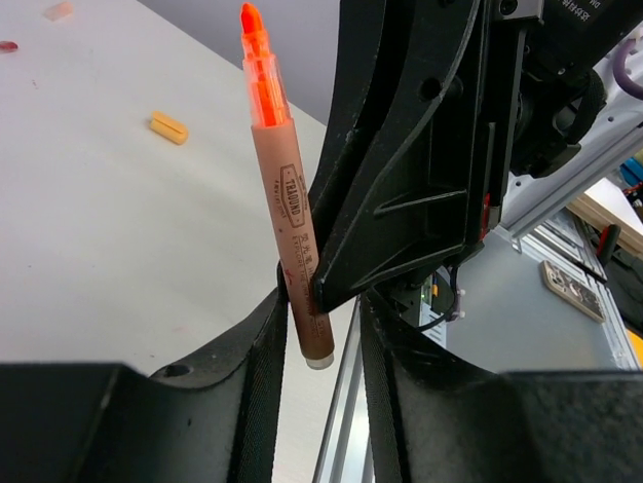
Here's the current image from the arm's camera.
Distance of point (148, 460) from the lens? (Unit: millimetres)
=> 42 mm
Distance of point (532, 131) from the lens? (Unit: millimetres)
=> 253 mm
Distance of point (511, 206) from the lens? (Unit: millimetres)
=> 773 mm
Distance of point (378, 195) from the lens? (Unit: millimetres)
=> 133 mm
Distance of point (326, 208) from the lens? (Unit: millimetres)
=> 135 mm
Distance of point (194, 96) from the lens? (Unit: millimetres)
=> 555 mm
How far off is point (490, 326) from whoever took this picture? (Unit: millimetres)
=> 574 mm
